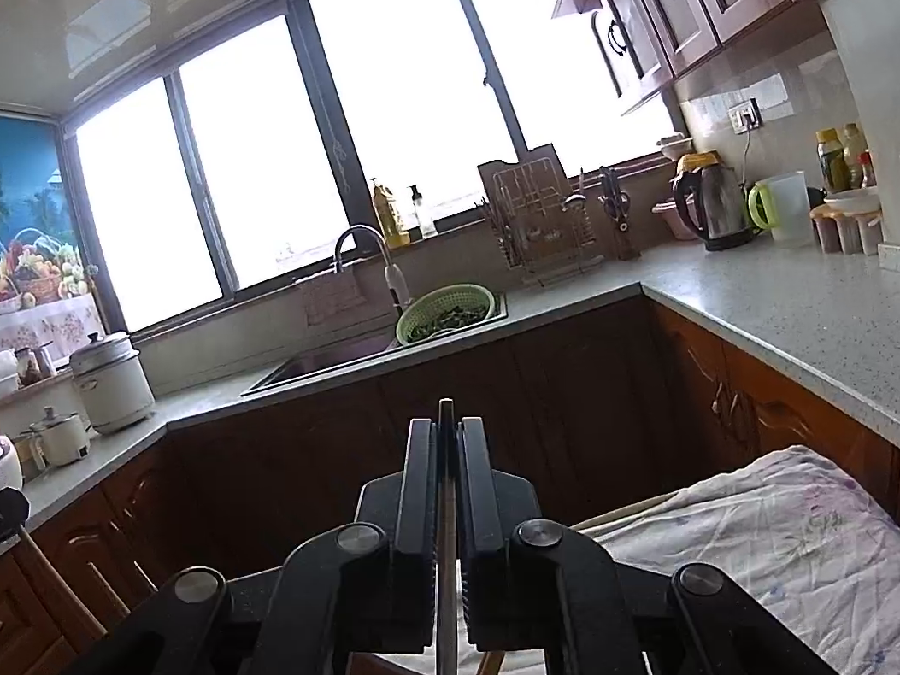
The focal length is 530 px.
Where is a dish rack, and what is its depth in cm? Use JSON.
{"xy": [539, 221], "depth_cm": 161.5}
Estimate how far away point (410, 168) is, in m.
2.007
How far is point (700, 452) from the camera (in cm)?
107.2
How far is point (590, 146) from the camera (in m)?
1.913
